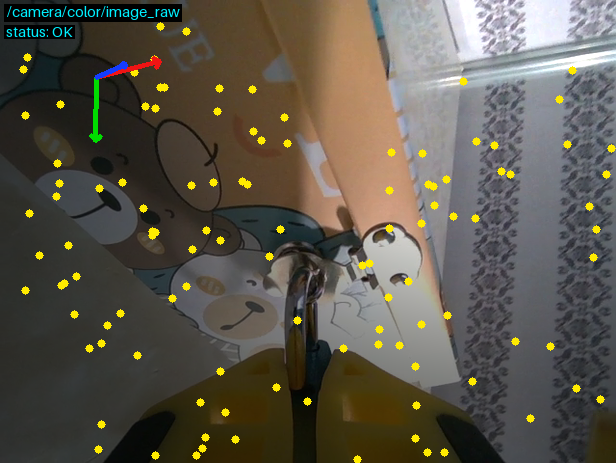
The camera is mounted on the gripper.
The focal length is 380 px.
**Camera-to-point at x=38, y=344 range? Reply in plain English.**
Around 12.6 cm.

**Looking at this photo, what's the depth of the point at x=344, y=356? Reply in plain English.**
The point at x=344, y=356 sits about 8.6 cm away.

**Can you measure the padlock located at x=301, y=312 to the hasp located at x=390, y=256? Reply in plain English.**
Looks like 2.2 cm.

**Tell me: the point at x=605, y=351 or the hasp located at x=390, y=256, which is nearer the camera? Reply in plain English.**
Going with the hasp located at x=390, y=256.

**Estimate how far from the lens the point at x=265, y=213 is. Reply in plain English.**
That's 8.0 cm.

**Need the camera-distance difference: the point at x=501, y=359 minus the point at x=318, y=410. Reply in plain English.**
The point at x=501, y=359 is farther by 56.9 cm.

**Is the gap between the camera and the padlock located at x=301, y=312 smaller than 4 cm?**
no

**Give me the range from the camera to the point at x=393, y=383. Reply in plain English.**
Close to 7.4 cm.

